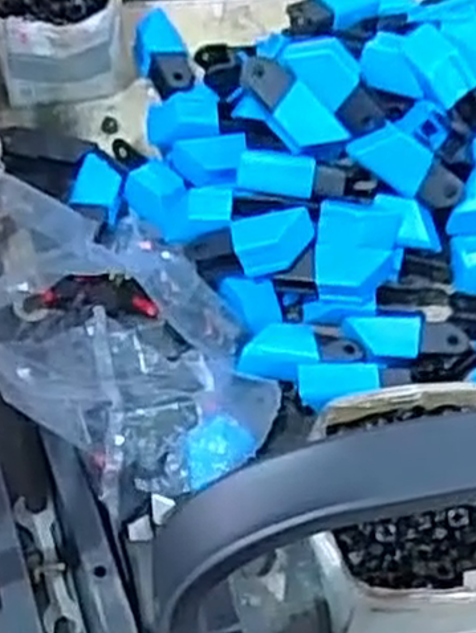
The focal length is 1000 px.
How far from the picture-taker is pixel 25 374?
66.4 cm

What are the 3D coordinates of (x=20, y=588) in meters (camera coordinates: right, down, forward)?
(-0.132, 0.165, 0.589)

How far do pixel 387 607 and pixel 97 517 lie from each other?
19.1 cm

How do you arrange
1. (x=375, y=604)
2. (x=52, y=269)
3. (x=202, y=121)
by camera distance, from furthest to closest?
(x=202, y=121)
(x=52, y=269)
(x=375, y=604)

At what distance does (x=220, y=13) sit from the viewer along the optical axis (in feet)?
3.003

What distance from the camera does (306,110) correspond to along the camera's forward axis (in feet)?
2.448

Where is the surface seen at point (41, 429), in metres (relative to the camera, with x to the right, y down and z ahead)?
(-0.130, 0.075, 0.657)

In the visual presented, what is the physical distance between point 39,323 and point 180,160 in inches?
6.44

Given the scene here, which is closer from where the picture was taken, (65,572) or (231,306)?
(65,572)

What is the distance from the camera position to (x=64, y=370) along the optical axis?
672 millimetres

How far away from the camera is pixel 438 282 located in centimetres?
76.4

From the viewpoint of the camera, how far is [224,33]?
90.9cm

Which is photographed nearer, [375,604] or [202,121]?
[375,604]

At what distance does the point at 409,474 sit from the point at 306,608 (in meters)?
0.305

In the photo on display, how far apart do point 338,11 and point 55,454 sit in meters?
0.432

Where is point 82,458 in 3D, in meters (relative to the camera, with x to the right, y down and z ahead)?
(-0.102, 0.093, 0.649)

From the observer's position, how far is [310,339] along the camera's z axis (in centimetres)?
70.4

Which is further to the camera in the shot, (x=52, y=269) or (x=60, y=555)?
(x=52, y=269)

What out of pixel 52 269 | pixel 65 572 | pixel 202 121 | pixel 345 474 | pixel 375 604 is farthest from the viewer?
pixel 202 121

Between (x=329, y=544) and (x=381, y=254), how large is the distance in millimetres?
230

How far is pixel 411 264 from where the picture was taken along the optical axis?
76.3cm

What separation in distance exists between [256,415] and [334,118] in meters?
0.229

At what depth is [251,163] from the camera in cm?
74.3
